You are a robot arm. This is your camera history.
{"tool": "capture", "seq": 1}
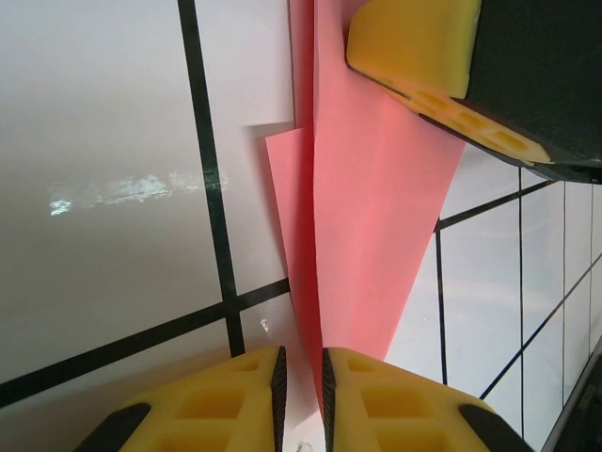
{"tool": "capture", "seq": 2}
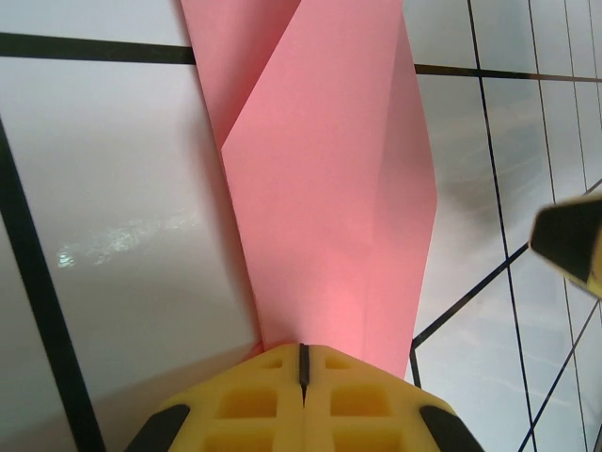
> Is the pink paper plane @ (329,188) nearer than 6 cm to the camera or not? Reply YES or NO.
NO.
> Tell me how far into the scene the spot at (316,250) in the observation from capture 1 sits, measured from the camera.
10.6 cm from the camera.
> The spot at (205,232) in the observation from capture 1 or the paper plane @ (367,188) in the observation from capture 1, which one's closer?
That's the spot at (205,232) in the observation from capture 1.
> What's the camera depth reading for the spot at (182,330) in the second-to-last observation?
8.1 cm, roughly.
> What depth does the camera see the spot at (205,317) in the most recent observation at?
I'd say 8.3 cm.
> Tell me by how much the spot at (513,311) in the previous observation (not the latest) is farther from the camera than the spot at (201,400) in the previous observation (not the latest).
It's 14.9 cm deeper.
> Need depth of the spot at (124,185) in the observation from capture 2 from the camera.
That's 7.3 cm.
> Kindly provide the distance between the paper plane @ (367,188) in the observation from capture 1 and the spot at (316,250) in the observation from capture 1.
It's about 2.8 cm.
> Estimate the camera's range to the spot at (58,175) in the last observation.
6.5 cm or so.
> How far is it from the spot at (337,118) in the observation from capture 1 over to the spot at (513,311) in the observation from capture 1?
Straight line: 18.3 cm.
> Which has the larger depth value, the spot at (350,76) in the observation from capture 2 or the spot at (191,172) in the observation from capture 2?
The spot at (350,76) in the observation from capture 2, by depth.
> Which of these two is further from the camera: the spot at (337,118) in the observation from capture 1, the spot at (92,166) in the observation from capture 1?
I think the spot at (337,118) in the observation from capture 1.
